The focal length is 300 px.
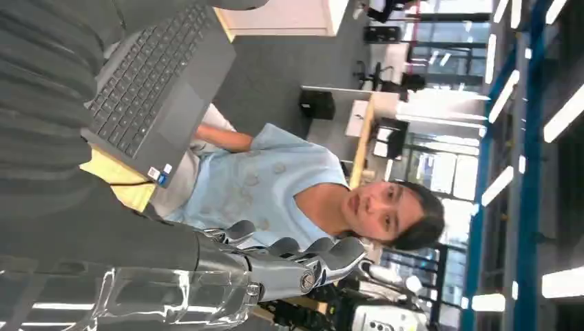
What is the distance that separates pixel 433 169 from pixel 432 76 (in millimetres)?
1464

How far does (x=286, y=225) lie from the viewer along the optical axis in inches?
31.70

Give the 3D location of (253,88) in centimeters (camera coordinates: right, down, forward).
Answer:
(-26.8, -55.0, 207.0)

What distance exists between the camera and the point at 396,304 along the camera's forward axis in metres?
1.693

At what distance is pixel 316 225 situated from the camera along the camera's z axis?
0.793 m

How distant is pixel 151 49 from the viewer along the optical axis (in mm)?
478

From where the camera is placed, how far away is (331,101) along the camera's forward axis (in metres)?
2.790

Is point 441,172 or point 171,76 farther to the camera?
point 441,172

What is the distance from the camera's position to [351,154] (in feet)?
9.210

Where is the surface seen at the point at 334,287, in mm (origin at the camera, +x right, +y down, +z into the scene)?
(263, 752, 1862)

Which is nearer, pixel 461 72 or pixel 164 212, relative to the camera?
pixel 164 212

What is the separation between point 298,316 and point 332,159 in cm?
136.2

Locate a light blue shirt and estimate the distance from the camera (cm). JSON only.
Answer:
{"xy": [268, 187], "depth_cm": 84.0}

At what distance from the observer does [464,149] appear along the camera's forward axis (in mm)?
4573

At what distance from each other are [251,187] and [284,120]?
5.906 ft

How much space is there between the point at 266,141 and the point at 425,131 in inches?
175.18

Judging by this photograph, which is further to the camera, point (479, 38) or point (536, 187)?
point (479, 38)

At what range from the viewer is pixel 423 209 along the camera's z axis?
65.0 cm
